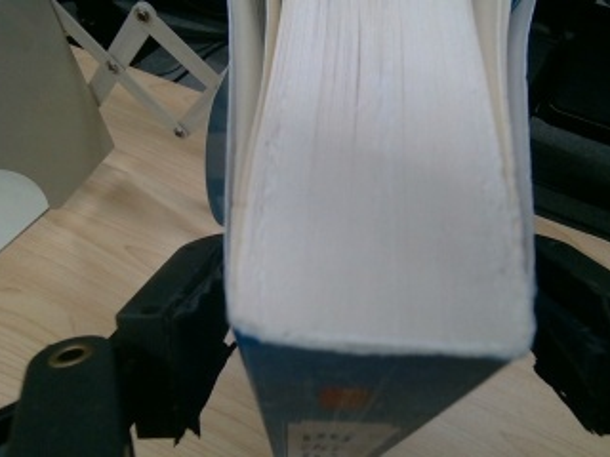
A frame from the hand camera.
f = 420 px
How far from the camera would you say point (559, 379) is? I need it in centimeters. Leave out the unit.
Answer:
7.6
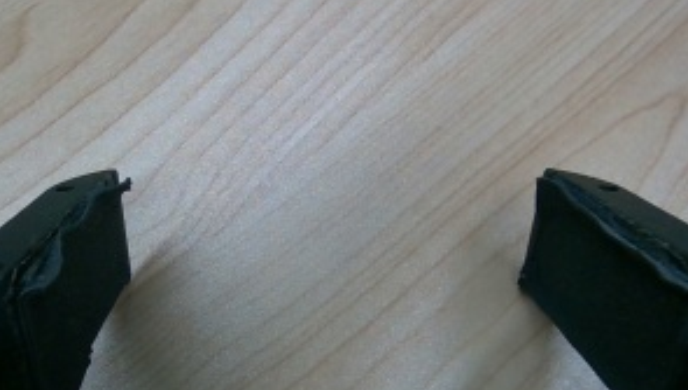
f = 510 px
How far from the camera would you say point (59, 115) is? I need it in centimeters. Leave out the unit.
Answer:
11.4
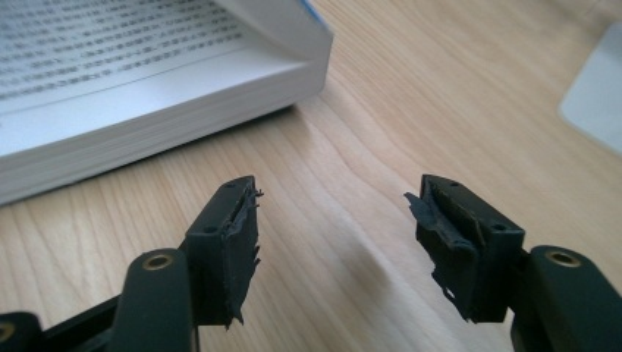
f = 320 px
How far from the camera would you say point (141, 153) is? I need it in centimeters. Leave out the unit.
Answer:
12.3
